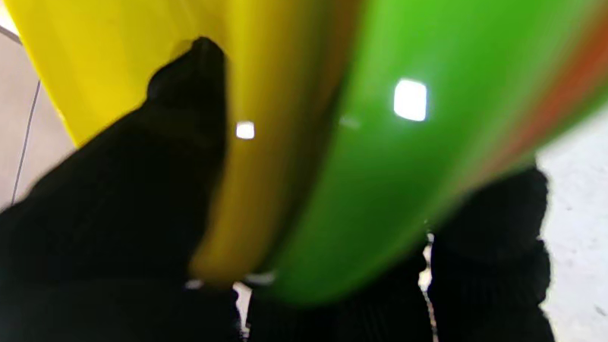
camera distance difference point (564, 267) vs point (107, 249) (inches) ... 9.5
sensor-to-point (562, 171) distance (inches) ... 11.2
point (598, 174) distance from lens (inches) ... 10.7
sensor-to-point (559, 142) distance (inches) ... 11.1
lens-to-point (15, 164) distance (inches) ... 20.6
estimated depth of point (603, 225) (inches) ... 11.0
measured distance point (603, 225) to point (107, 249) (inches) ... 12.6
